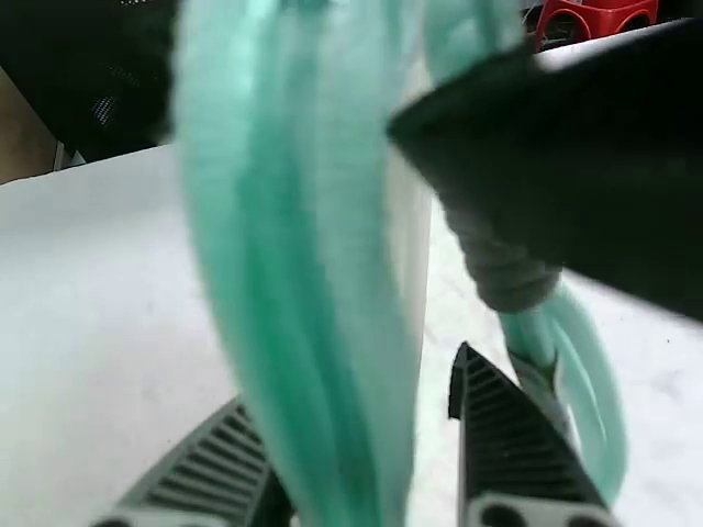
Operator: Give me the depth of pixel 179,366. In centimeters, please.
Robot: approx. 27.9 cm
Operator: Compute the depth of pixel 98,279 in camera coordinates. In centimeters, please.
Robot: approx. 33.4 cm
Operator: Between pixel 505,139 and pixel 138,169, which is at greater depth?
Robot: pixel 138,169
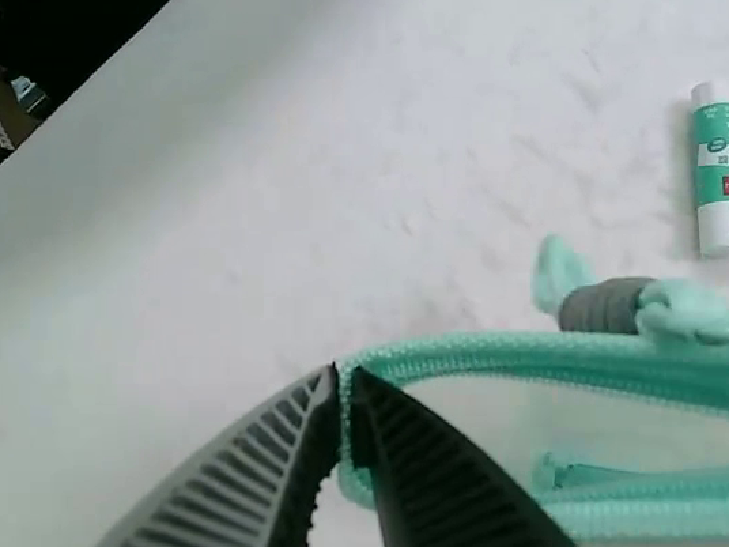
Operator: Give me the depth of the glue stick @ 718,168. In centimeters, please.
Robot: approx. 28.0 cm
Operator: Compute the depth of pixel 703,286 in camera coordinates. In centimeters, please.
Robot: approx. 28.6 cm
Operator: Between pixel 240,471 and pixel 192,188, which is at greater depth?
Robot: pixel 192,188
